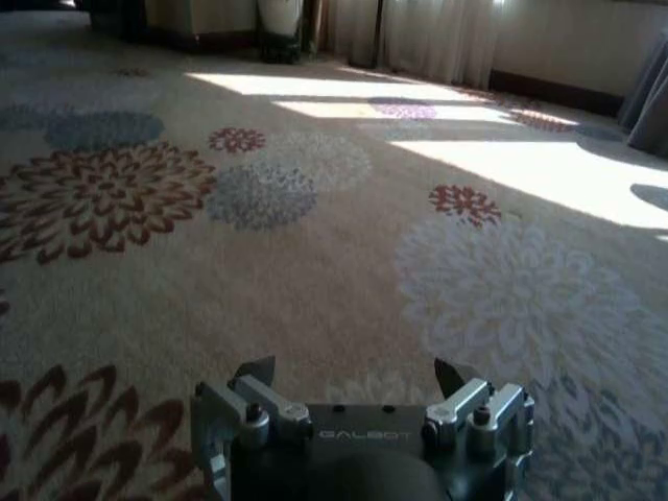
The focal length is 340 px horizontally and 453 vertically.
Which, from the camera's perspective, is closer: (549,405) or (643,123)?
(549,405)

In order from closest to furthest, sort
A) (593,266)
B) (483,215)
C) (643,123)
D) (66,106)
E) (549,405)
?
(549,405) < (593,266) < (483,215) < (66,106) < (643,123)

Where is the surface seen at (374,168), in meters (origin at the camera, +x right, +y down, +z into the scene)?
(0.118, -0.214, 1.149)

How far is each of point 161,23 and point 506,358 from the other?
2734 mm

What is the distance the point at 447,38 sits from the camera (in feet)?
7.38

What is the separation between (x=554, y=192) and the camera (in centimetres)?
113.4

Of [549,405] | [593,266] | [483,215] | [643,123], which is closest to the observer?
[549,405]

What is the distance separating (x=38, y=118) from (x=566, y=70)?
2717 millimetres

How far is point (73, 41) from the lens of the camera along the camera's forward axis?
2272mm

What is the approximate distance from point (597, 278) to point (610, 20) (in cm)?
182.8

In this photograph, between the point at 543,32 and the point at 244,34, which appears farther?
the point at 244,34

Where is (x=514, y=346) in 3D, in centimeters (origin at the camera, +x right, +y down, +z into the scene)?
(32.1, 12.8, 62.0)

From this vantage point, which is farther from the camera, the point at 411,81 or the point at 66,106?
the point at 411,81

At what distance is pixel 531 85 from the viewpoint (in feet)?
7.31

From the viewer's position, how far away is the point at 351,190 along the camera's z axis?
1014 mm

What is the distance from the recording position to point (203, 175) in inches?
39.65

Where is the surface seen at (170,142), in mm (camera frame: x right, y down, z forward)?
(-578, -284, 1159)

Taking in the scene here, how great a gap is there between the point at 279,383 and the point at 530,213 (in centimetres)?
85.8

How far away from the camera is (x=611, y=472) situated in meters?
0.47

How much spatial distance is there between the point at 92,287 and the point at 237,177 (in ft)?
1.52

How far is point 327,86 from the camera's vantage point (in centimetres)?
193.7

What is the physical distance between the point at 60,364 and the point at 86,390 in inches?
2.69

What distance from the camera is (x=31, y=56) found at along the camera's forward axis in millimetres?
1866
